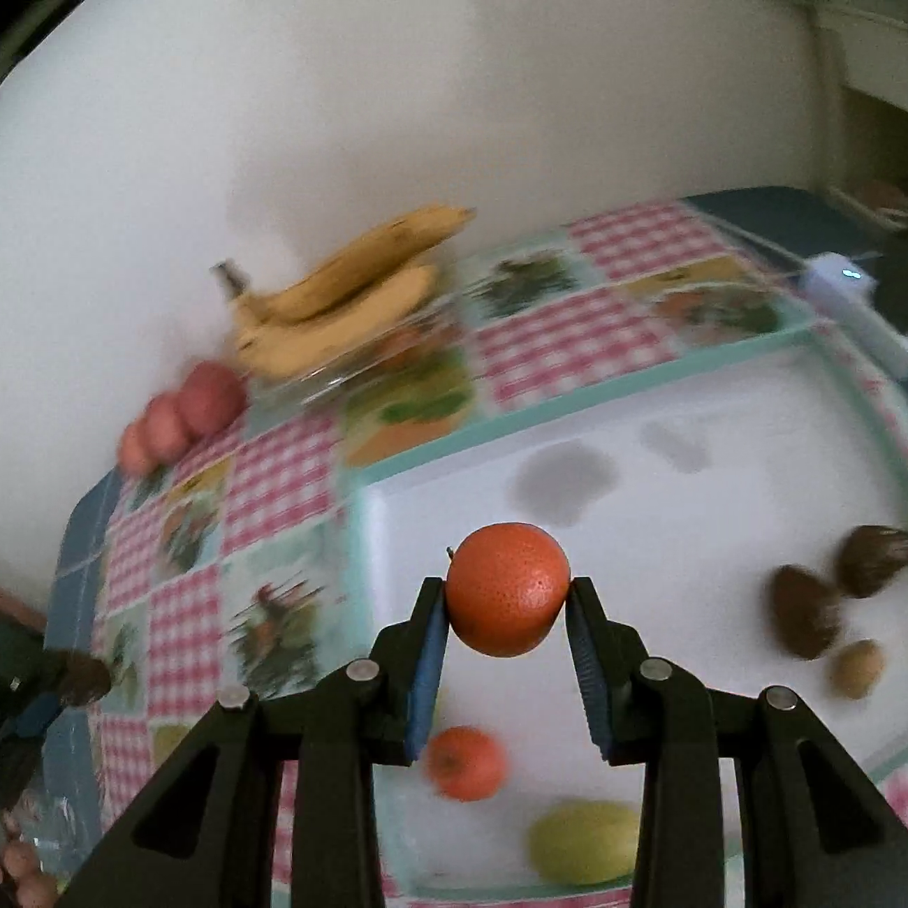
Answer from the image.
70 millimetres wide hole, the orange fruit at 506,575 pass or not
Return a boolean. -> True
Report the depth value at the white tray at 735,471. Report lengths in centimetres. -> 20.2 centimetres.
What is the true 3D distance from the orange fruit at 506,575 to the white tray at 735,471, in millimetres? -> 157 millimetres.
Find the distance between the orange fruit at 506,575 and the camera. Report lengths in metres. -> 0.106 metres.
